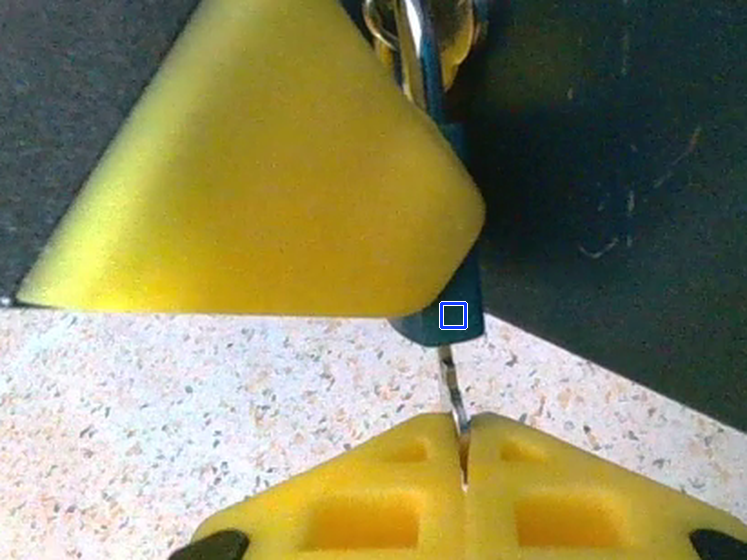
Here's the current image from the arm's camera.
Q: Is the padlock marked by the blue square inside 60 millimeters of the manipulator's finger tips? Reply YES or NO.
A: YES
